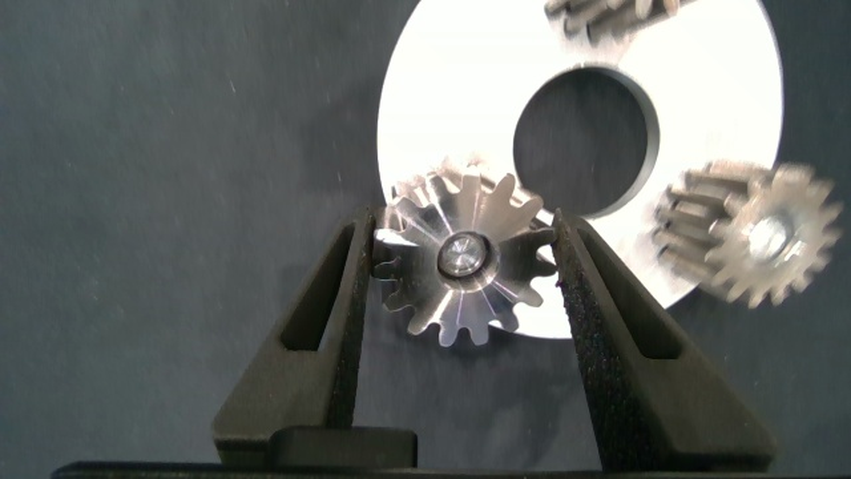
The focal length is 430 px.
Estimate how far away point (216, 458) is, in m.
0.159
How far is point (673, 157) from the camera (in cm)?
14.2
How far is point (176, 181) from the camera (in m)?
0.135
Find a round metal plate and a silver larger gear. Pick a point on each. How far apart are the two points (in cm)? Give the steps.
Round metal plate: at (483, 48), depth ≈ 12.8 cm
Silver larger gear: at (746, 237), depth ≈ 12.6 cm
Offset in the image plane ≈ 9.6 cm
Depth offset = 12.8 - 12.6 = 0.2 cm
Distance = √(offset in the image plane² + depth offset²) = √(9.6² + 0.2²) = 9.6 cm
